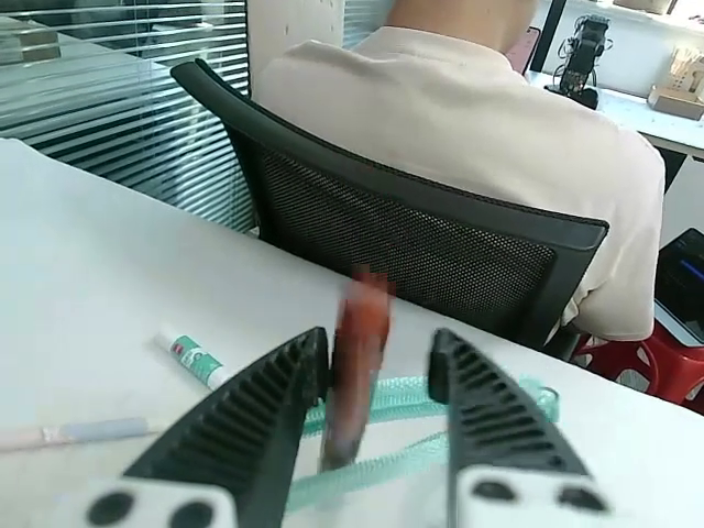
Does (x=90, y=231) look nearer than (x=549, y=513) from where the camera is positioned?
No

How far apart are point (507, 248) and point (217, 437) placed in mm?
376

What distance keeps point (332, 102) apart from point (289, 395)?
0.422 meters

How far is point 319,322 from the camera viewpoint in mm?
477

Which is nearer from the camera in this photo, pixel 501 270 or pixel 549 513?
pixel 549 513

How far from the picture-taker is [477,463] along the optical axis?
3.30 inches

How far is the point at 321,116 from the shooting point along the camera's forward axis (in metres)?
0.491

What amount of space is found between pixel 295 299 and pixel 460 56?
0.281 meters

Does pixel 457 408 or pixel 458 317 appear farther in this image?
pixel 458 317

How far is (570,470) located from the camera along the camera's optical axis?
81 mm

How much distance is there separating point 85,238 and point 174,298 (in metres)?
0.135

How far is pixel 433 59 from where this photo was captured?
467 millimetres

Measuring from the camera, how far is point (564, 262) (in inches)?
16.57

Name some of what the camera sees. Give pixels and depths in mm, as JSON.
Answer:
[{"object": "blurred red pen", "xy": [358, 364], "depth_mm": 130}]

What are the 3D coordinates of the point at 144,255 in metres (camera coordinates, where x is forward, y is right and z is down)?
(0.515, -0.206, -0.001)

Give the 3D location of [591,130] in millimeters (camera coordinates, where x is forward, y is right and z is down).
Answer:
(433, 212, -109)

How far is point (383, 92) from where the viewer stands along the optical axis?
0.468 meters

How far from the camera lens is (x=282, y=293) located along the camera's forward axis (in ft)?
1.655
